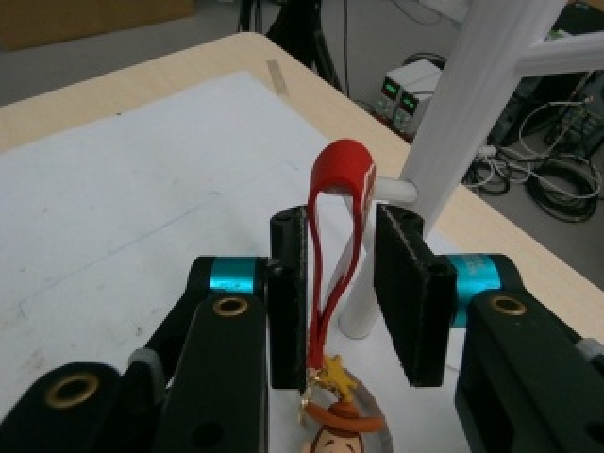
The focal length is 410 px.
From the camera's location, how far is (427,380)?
81 mm

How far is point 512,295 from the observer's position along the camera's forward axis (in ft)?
0.230

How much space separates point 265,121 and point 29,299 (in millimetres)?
228

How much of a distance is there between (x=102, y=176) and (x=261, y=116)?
14.5 cm

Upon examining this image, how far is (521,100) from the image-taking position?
1.246 meters

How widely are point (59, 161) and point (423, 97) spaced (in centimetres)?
114.5

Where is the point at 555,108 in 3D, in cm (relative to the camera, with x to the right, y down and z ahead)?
(81.9, -38.1, 131.9)

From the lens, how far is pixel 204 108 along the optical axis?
0.371 metres

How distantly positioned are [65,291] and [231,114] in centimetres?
20.3

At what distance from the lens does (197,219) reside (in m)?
0.295

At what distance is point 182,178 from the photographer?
318 millimetres

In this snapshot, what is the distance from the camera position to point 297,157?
0.344 meters

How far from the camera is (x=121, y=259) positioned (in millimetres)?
269

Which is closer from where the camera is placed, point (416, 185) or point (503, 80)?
point (503, 80)

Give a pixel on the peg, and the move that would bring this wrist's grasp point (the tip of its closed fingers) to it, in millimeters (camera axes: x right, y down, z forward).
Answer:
(391, 189), offset (20, -18, 19)

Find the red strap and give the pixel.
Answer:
(340, 202)

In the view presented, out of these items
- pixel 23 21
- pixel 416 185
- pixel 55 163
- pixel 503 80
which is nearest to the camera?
pixel 503 80

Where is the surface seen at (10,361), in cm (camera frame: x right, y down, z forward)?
(-16.0, 7.4, 22.3)
